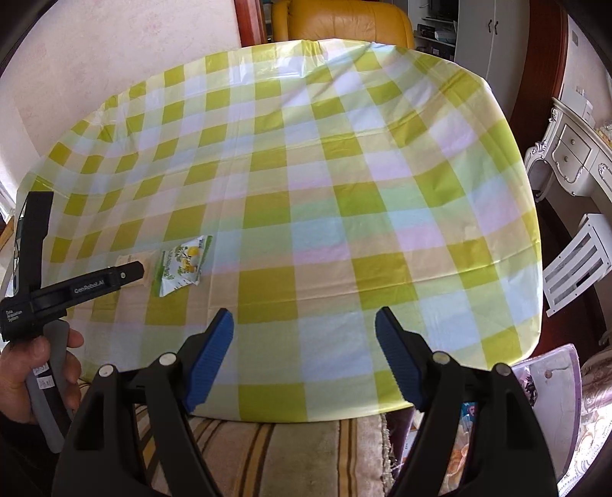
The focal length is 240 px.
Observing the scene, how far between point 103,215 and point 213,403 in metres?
0.399

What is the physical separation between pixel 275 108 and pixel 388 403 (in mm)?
492

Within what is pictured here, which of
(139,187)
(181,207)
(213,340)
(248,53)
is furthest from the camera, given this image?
(248,53)

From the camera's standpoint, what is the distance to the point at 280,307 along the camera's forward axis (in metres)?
0.209

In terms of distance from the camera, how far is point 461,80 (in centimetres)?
20.9

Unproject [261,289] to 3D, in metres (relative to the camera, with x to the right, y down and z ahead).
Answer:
(-0.042, 0.036, 0.220)

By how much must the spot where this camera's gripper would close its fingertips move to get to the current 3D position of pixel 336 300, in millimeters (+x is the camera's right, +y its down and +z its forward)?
(27, 7, 79)

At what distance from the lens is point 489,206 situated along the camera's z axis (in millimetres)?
212

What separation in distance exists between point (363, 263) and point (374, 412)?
0.141 metres

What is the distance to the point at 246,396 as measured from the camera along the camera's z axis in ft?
0.541

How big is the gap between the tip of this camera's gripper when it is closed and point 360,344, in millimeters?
82

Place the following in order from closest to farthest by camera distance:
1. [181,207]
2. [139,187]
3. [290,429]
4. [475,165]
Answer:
[290,429] → [475,165] → [181,207] → [139,187]

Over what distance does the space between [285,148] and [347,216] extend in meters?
0.172

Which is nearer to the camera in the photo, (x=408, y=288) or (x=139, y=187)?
(x=408, y=288)

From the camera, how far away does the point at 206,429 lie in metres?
0.142

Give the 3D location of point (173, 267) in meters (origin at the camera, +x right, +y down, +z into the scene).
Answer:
(-0.129, 0.015, 0.206)

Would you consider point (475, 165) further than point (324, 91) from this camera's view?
No

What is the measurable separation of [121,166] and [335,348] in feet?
1.843

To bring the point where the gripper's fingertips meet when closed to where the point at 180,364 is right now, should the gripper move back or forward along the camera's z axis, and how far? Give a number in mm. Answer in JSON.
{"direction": "back", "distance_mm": 60}

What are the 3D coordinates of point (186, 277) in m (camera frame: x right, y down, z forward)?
(-0.115, 0.025, 0.207)

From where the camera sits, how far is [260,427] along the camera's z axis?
150 millimetres

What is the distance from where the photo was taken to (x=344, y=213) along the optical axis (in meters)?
0.265

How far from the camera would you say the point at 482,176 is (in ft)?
0.707

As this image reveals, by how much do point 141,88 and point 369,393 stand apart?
734mm

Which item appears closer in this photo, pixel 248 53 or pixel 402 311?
pixel 402 311

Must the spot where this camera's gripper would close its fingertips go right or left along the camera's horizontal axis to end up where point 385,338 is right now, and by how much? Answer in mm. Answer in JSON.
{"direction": "right", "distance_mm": 36}

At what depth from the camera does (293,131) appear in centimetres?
36.9
